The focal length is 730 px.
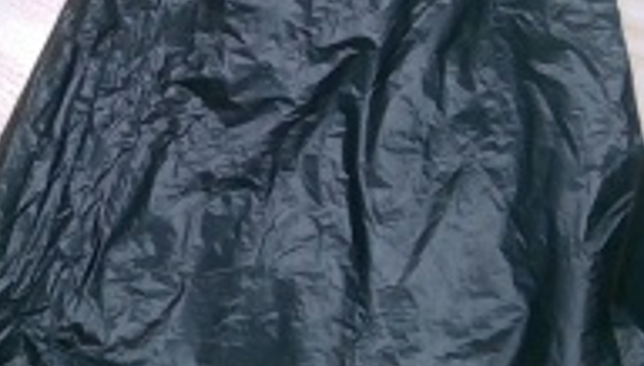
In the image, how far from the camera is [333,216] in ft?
0.49

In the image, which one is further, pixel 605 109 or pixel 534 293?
pixel 605 109

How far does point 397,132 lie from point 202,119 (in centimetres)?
4.2

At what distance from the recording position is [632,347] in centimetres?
14.4

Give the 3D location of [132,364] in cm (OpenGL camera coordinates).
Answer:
(-3.4, -3.2, -12.8)

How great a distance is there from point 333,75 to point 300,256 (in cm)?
4.5

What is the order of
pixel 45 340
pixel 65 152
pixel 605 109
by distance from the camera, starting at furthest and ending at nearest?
pixel 605 109 > pixel 65 152 > pixel 45 340

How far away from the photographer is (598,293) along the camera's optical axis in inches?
5.85

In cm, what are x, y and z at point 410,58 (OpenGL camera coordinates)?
(2.0, 2.9, -17.2)

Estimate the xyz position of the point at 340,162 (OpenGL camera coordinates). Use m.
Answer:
(0.003, 0.004, -0.156)

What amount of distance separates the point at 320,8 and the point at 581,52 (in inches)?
2.38

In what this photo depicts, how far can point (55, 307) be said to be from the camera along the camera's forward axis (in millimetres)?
131

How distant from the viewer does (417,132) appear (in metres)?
0.16

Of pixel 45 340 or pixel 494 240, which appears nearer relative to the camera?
pixel 45 340

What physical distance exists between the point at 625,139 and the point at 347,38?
0.06m

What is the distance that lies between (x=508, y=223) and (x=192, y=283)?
63 millimetres

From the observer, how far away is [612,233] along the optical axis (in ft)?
0.51

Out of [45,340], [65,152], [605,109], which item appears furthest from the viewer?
[605,109]

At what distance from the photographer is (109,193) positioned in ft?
0.47

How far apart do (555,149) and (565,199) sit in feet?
0.04

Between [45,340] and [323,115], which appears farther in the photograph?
[323,115]

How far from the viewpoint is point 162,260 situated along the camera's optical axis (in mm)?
139

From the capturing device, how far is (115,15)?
0.17 m
